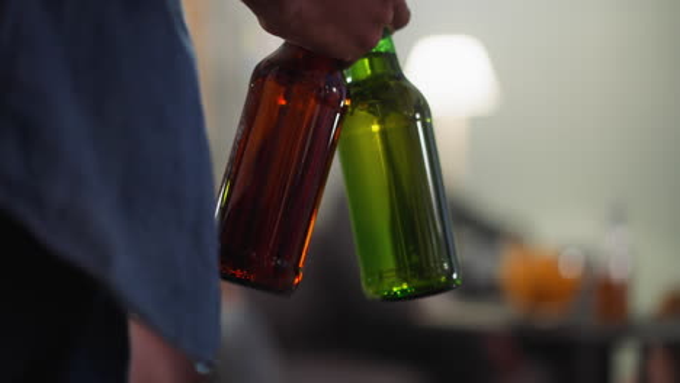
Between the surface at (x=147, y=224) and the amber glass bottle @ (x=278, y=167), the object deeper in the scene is the amber glass bottle @ (x=278, y=167).
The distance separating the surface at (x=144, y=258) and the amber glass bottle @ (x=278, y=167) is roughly 7.0 in.
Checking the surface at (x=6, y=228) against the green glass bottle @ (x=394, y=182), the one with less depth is the surface at (x=6, y=228).
